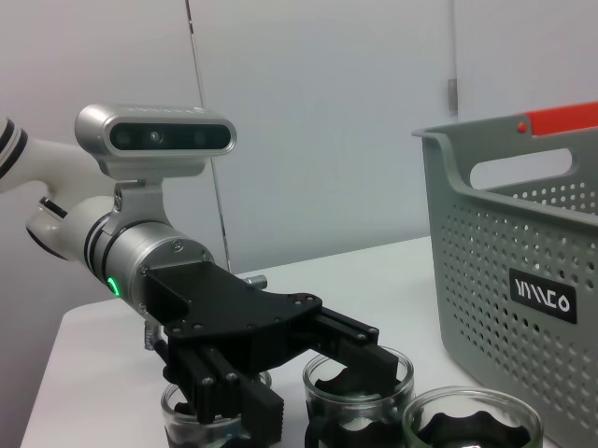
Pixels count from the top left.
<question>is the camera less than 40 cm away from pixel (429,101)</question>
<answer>no</answer>
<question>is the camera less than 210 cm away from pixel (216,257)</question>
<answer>yes</answer>
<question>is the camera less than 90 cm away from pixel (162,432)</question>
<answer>yes</answer>
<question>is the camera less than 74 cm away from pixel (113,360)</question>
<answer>yes</answer>
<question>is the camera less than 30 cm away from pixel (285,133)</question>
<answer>no</answer>
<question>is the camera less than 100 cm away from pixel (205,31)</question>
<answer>yes</answer>
